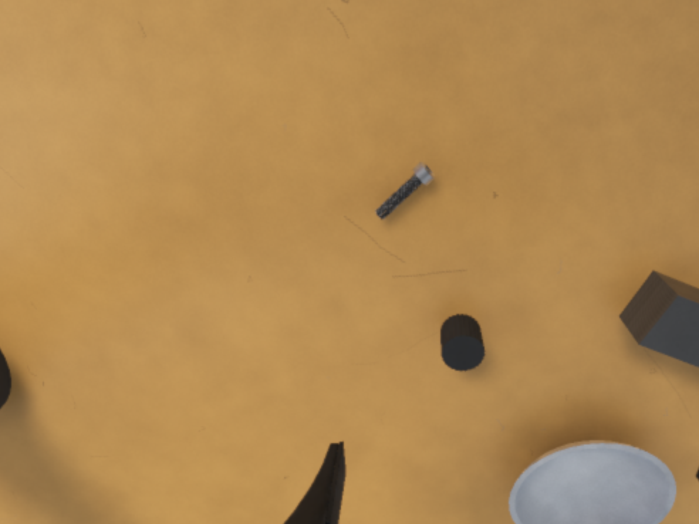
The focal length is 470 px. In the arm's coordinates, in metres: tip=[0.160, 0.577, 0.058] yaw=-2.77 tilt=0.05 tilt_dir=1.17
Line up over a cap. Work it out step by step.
Cap: pixel (462, 342)
Where the gripper would land: (485, 304)
Offset right in the image ~ -0.010 m
Offset up in the image ~ -0.009 m
Image right, in the arm's axes = (cos(yaw), sin(yaw)) = (cos(-2.77), sin(-2.77)) = (-0.932, -0.363)
Image up, in the arm's axes = (-sin(yaw), cos(yaw)) = (0.363, -0.932)
Move = offset right * image right + offset up * image up = -0.010 * (-0.932, -0.363) + (-0.009) * (0.363, -0.932) = (0.006, 0.012) m
New position = tip + move = (0.160, 0.577) + (0.006, 0.012) = (0.166, 0.589) m
Length of the move = sqrt(0.006**2 + 0.012**2) = 0.013 m
Lined up to begin with (within 0.02 m)? 0.013 < 0.02, so yes
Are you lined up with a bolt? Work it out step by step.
Bolt: pixel (407, 189)
Where the gripper would land: (485, 304)
Offset right in the image ~ -0.033 m
Offset up in the image ~ 0.050 m
Image right, in the arm's axes = (cos(yaw), sin(yaw)) = (cos(-2.77), sin(-2.77)) = (-0.932, -0.363)
Image up, in the arm's axes = (-sin(yaw), cos(yaw)) = (0.363, -0.932)
Move = offset right * image right + offset up * image up = -0.033 * (-0.932, -0.363) + 0.050 * (0.363, -0.932) = (0.049, -0.035) m
New position = tip + move = (0.160, 0.577) + (0.049, -0.035) = (0.209, 0.542) m
Length of the move = sqrt(0.049**2 + (-0.035)**2) = 0.060 m
Lined up (within 0.02 m)? 0.060 >= 0.02, so no
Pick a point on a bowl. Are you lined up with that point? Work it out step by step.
Bowl: pixel (591, 496)
Where the gripper would land: (485, 304)
Offset right in the image ~ 0.065 m
Offset up in the image ~ -0.113 m
Image right, in the arm's axes = (cos(yaw), sin(yaw)) = (cos(-2.77), sin(-2.77)) = (-0.932, -0.363)
Image up, in the arm's axes = (-sin(yaw), cos(yaw)) = (0.363, -0.932)
Move = offset right * image right + offset up * image up = 0.065 * (-0.932, -0.363) + (-0.113) * (0.363, -0.932) = (-0.102, 0.082) m
New position = tip + move = (0.160, 0.577) + (-0.102, 0.082) = (0.058, 0.659) m
Length of the move = sqrt((-0.102)**2 + 0.082**2) = 0.131 m
Lined up (within 0.02 m)? 0.131 >= 0.02, so no
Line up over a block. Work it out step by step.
Block: pixel (696, 327)
Where the gripper would land: (485, 304)
Offset right in the image ~ 0.075 m
Offset up in the image ~ 0.003 m
Image right, in the arm's axes = (cos(yaw), sin(yaw)) = (cos(-2.77), sin(-2.77)) = (-0.932, -0.363)
Image up, in the arm's axes = (-sin(yaw), cos(yaw)) = (0.363, -0.932)
Move = offset right * image right + offset up * image up = 0.075 * (-0.932, -0.363) + 0.003 * (0.363, -0.932) = (-0.069, -0.030) m
New position = tip + move = (0.160, 0.577) + (-0.069, -0.030) = (0.091, 0.547) m
Length of the move = sqrt((-0.069)**2 + (-0.030)**2) = 0.075 m
Lined up to begin with (within 0.02 m)? 0.075 >= 0.02, so no
